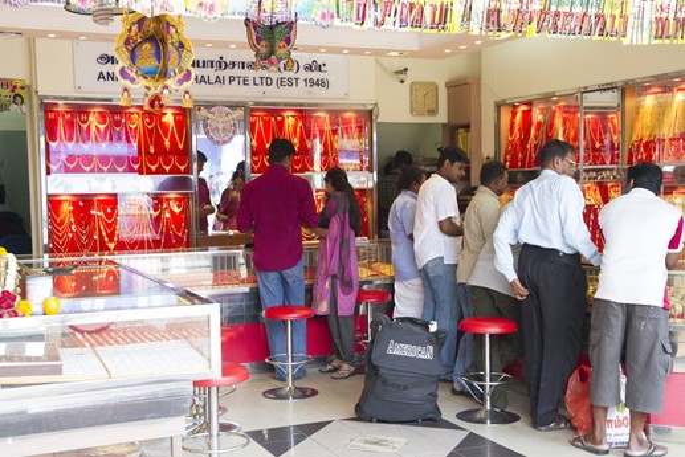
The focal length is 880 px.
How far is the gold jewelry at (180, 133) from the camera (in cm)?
857.8
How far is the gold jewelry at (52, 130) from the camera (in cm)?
813.3
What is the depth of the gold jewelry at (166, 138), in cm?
857.8
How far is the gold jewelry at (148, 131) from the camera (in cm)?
853.1
